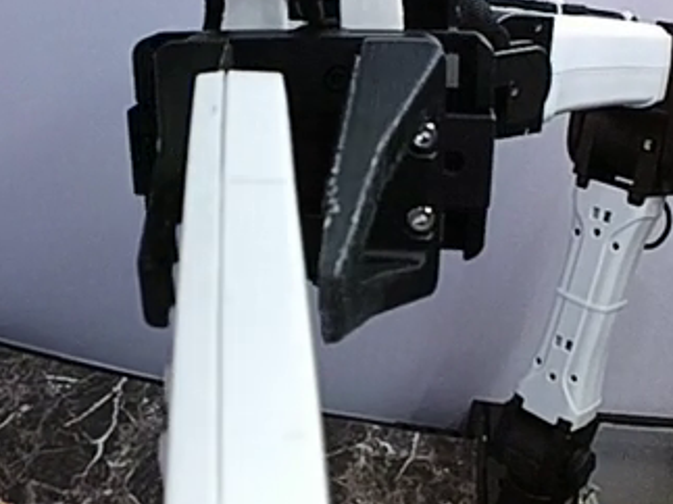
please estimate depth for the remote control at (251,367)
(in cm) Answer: It's roughly 7.3 cm from the lens.
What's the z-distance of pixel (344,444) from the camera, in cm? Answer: Close to 75.0 cm.
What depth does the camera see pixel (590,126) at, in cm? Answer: About 50.2 cm from the camera.
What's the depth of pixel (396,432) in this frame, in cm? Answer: About 78.2 cm from the camera.
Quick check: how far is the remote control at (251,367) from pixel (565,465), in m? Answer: About 0.548 m, straight-line.
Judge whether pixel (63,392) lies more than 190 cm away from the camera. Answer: nope
